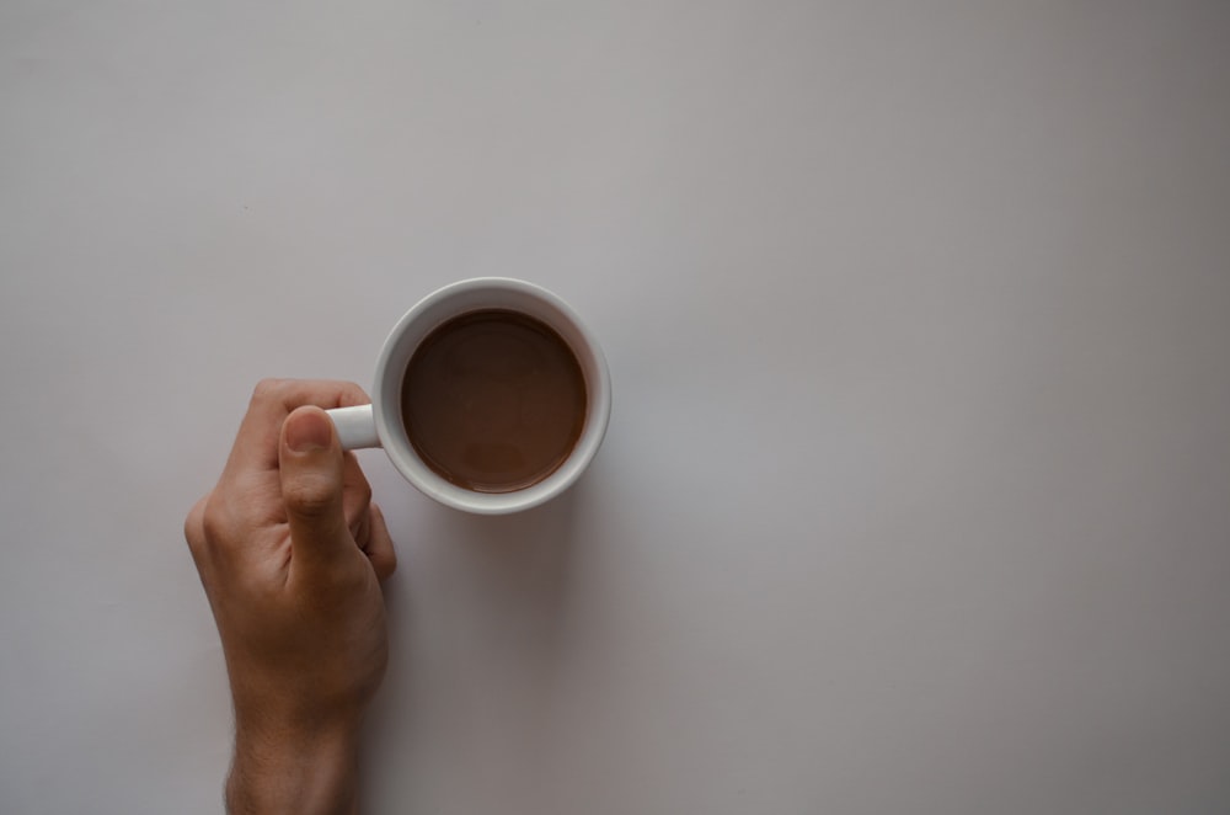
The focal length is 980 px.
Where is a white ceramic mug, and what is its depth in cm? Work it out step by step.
Position in the image: (400, 356)
Edges: (338, 432), (602, 356)
Apparent span = sqrt((602 - 338)^2 + (432 - 356)^2) = 275 px
True span ≈ 9.8 cm
Distance from the camera = focal length * true span / apparent span = 980 * 9.8 / 275 = 34.9 cm
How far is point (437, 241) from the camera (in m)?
0.410
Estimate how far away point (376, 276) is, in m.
0.411
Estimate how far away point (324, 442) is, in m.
0.324
